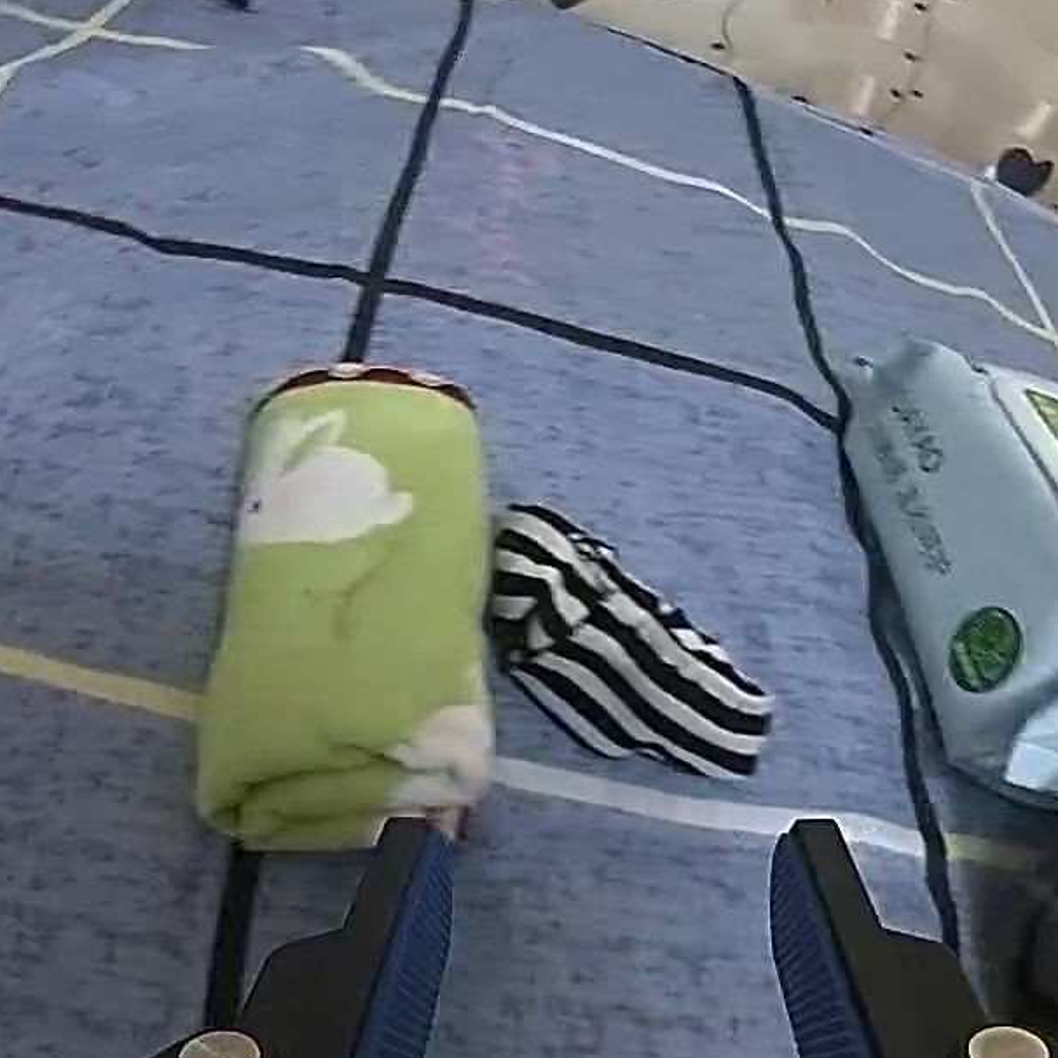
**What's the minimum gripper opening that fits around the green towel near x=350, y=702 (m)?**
0.052 m

